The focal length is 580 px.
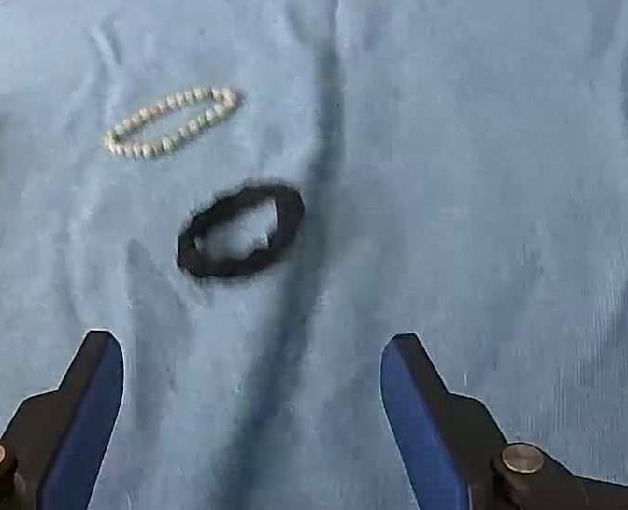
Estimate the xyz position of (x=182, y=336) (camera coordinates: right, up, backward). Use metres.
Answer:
(-0.050, -0.032, -0.218)

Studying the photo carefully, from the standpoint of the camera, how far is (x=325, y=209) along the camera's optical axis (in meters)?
0.242

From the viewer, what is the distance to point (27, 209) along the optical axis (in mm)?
284

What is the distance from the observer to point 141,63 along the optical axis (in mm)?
346

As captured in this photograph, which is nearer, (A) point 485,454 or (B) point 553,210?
(A) point 485,454

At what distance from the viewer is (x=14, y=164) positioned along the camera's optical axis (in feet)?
1.026

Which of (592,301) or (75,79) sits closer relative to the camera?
(592,301)

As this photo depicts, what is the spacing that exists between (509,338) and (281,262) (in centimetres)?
9.3

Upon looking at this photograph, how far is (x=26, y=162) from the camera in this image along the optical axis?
1.016 feet

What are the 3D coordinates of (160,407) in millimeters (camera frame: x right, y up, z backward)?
(-55, -57, -200)

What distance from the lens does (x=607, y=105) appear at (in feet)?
0.789

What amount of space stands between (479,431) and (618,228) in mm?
152

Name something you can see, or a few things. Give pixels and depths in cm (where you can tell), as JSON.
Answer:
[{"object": "blue cloth", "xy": [494, 204], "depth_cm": 22.5}, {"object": "black hair tie", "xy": [240, 228]}, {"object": "white bead bracelet", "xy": [175, 121]}]

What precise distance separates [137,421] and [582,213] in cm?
18.7

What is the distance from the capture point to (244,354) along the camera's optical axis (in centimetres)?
20.7

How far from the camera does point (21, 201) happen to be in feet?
0.951

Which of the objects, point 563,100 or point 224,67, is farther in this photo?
point 224,67

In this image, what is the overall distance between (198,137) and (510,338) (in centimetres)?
18.5
